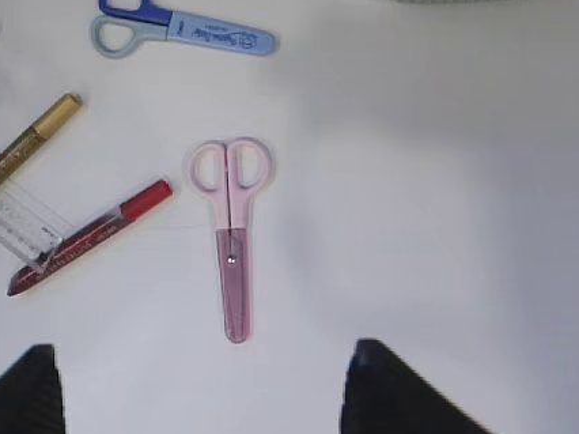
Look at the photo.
To move toward the blue scissors @ (x=152, y=22), should the gripper go up or down in the image? Up
Lateral alignment with the blue scissors @ (x=152, y=22): which direction should the gripper move? Left
From the camera's perspective, does the hand sit right or left of the pink scissors @ (x=231, y=192)? Left
Does the pink scissors @ (x=231, y=192) need to move down or up in the image so that it reaches the blue scissors @ (x=152, y=22)? Up
